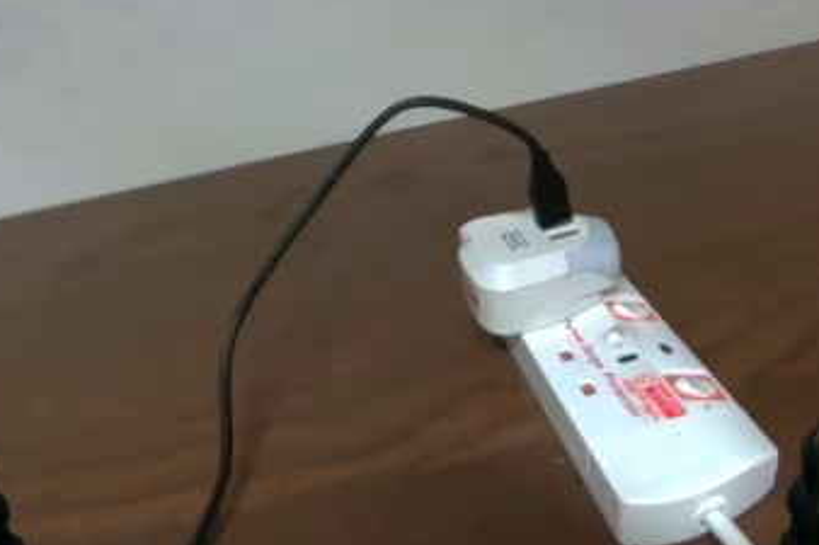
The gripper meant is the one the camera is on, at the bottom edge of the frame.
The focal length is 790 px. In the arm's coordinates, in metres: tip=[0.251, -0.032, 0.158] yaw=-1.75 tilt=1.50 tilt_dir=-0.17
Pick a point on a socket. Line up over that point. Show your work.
Socket: at (645, 410)
Where the gripper would land: below the image
Error right in the image ≈ 0.079 m
Error up in the image ≈ 0.166 m
Image right, in the arm's axes = (cos(yaw), sin(yaw)) = (cos(-1.75), sin(-1.75)) = (-0.178, -0.984)
Image up, in the arm's axes = (-sin(yaw), cos(yaw)) = (0.984, -0.178)
Move = error right * image right + error up * image up = 0.079 * (-0.178, -0.984) + 0.166 * (0.984, -0.178) = (0.149, -0.107) m
Target = tip + move = (0.251, -0.032) + (0.149, -0.107) = (0.400, -0.139) m
Length of the move = sqrt(0.149^2 + (-0.107)^2) = 0.183 m
Lined up to begin with (within 0.02 m)? 0.183 >= 0.02, so no
